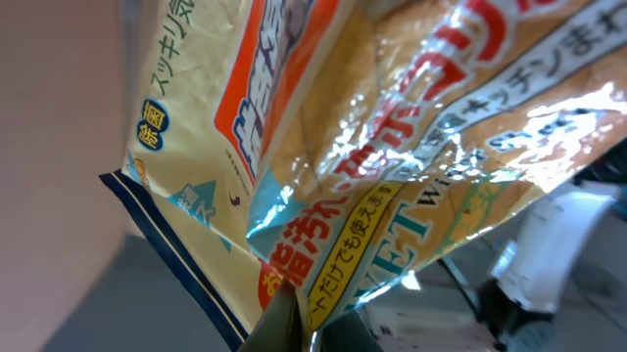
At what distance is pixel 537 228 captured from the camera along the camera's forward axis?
436mm

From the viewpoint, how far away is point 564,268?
0.440 m

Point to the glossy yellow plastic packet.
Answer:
[411,128]

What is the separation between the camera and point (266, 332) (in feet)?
0.200

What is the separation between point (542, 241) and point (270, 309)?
1.621ft

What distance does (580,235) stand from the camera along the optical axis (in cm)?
42.3

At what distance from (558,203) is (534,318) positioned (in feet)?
0.569

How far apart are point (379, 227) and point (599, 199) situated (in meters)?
0.472

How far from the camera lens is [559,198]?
411 millimetres

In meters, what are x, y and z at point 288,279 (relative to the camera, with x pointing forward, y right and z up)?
(0.082, -0.006, -0.027)

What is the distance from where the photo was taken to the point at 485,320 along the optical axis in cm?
52.0

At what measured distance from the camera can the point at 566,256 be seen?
17.05 inches

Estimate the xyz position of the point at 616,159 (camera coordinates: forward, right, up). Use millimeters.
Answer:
(373, 362, 18)

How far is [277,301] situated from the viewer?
74 millimetres

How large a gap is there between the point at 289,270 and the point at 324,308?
0.013 meters
